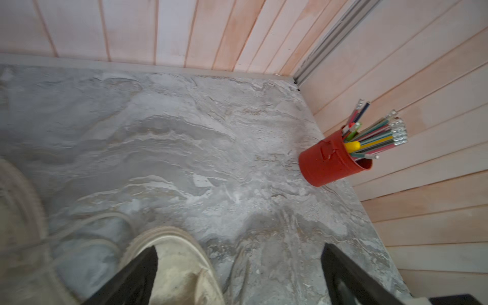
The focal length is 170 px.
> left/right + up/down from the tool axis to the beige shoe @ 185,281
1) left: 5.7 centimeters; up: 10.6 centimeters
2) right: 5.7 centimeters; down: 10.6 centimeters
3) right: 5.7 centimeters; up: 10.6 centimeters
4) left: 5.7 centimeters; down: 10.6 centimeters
4)
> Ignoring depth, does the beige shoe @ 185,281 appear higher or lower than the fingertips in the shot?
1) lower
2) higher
1)
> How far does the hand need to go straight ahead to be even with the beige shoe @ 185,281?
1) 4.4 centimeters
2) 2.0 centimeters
1)
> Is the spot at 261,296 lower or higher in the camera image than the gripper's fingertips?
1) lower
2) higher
1)
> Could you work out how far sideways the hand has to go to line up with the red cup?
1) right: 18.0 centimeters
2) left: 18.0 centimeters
1)
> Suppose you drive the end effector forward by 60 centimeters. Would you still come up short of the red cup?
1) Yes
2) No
2)
